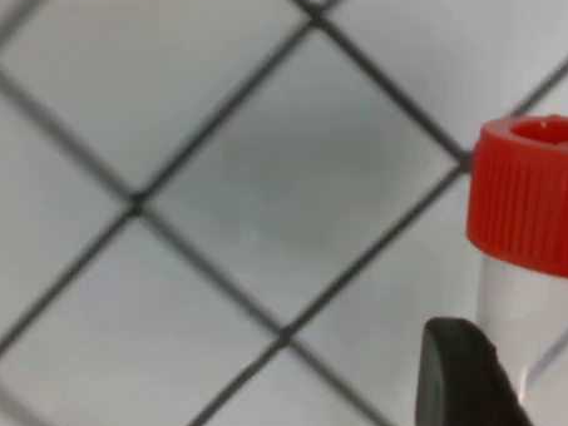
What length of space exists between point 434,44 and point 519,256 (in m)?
0.054

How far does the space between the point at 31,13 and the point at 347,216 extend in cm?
7.1

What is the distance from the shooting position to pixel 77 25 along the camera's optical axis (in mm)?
142

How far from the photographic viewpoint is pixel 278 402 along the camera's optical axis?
0.512ft

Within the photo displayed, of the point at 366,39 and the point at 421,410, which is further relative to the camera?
the point at 366,39

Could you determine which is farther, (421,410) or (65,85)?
(65,85)

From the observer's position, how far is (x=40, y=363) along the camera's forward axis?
0.154 m

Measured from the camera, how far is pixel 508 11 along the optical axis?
14.1cm

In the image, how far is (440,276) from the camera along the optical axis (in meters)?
0.151

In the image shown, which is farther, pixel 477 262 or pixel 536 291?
pixel 477 262

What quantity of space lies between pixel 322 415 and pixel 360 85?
0.219 feet

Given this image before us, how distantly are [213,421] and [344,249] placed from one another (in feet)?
0.145

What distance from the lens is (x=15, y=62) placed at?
14.3 centimetres

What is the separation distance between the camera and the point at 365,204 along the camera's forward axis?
148mm

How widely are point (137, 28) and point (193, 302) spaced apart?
0.179ft

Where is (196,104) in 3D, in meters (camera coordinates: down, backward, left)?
(-0.021, -0.144, 0.017)

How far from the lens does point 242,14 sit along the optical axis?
0.141 meters

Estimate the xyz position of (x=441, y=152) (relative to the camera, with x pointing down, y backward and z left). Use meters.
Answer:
(-0.012, -0.146, -0.030)

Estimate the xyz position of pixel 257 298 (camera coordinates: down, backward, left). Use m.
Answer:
(0.017, -0.152, 0.005)

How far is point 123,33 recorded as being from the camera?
0.142 metres
